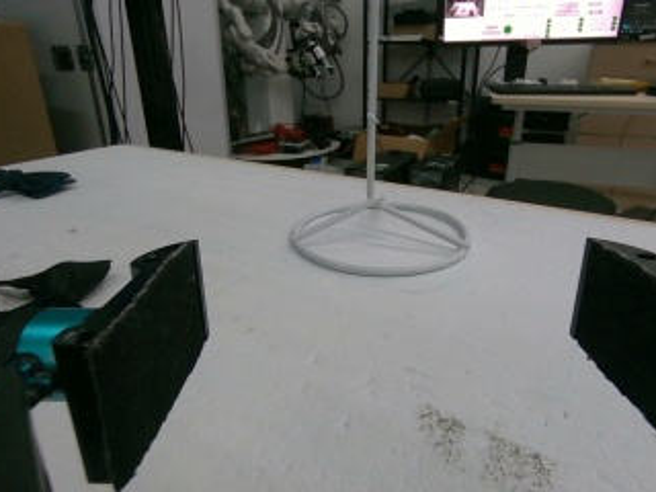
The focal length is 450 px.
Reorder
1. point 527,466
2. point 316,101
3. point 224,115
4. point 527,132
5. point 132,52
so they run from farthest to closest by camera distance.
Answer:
point 316,101, point 224,115, point 527,132, point 132,52, point 527,466

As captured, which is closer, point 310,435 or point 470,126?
point 310,435

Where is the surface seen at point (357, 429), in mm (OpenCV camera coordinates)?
(12, 71, 171)

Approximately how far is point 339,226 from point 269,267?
88mm

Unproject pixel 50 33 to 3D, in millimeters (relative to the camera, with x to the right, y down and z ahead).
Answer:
(-1283, -981, 2083)

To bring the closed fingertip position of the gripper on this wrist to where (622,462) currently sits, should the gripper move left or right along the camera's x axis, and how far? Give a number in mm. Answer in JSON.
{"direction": "right", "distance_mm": 92}

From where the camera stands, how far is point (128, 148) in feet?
2.20

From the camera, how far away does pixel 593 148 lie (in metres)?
1.64

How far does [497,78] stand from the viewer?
283.8 centimetres

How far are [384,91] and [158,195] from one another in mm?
2957

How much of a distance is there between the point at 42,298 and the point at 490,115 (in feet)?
9.43

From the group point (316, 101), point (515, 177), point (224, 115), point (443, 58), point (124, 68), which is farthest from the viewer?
point (316, 101)

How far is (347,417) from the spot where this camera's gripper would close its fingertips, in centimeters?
9.0

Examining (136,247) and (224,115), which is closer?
(136,247)

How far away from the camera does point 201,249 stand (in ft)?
1.09

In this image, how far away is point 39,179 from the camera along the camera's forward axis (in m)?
0.47

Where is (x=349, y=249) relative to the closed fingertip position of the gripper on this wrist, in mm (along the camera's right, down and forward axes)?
(3, -4, 215)

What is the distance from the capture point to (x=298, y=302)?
25.9cm

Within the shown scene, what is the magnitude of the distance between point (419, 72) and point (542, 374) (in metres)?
3.26

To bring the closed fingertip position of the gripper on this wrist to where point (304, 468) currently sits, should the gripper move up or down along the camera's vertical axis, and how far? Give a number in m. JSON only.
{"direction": "down", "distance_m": 0.072}

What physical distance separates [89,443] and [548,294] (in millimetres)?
256

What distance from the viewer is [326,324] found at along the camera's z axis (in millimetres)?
237

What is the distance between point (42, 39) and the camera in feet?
6.94

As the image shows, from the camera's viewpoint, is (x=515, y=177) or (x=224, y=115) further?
(x=224, y=115)

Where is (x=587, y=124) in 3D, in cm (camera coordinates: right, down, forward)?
(127.6, -60.1, 213.7)

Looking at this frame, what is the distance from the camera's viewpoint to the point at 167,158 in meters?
0.61

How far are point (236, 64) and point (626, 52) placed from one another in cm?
220.8
